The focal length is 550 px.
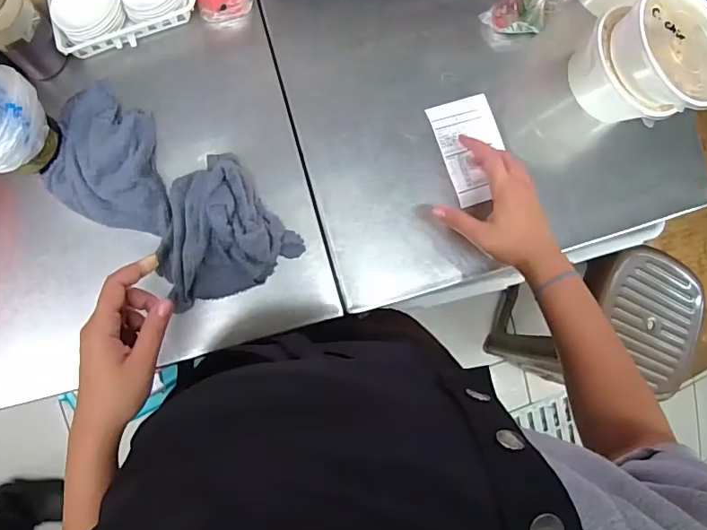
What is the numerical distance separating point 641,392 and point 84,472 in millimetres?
446

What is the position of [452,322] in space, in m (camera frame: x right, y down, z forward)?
(0.264, 0.153, 1.456)

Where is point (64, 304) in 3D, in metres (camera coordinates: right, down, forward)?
(-0.307, 0.041, 0.530)

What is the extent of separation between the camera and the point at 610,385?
1.331 ft

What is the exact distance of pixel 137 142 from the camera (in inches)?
20.87

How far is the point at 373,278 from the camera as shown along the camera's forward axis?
592 millimetres

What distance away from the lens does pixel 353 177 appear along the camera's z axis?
592mm

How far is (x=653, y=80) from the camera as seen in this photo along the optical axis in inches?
21.39

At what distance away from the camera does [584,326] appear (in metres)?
0.439

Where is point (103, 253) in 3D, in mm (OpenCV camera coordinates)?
(-261, -14, 538)

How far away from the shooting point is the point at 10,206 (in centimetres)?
52.3

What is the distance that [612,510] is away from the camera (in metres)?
0.195

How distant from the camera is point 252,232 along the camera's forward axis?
52.8 cm
